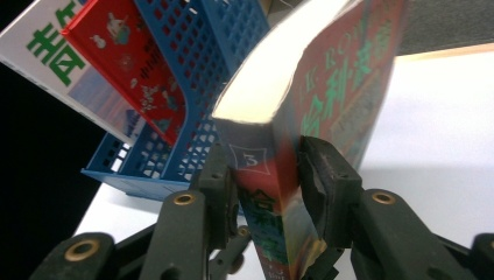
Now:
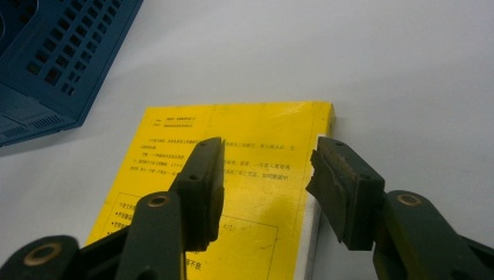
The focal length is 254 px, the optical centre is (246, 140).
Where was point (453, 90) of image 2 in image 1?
out of view
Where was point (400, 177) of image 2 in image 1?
out of view
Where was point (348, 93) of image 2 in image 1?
out of view
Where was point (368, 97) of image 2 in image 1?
out of view
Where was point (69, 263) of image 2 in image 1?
on the gripper
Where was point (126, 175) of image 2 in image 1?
out of view
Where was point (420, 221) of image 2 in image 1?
on the gripper
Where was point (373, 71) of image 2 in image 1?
out of view
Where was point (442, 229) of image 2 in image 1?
on the gripper
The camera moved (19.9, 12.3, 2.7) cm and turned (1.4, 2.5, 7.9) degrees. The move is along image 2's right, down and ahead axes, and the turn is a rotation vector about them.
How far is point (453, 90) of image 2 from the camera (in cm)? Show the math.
Same point in image 1: out of view, so can't triangulate
Depth ≈ 12.6 cm
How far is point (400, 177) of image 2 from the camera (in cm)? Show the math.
Same point in image 1: out of view, so can't triangulate
Depth ≈ 11.8 cm
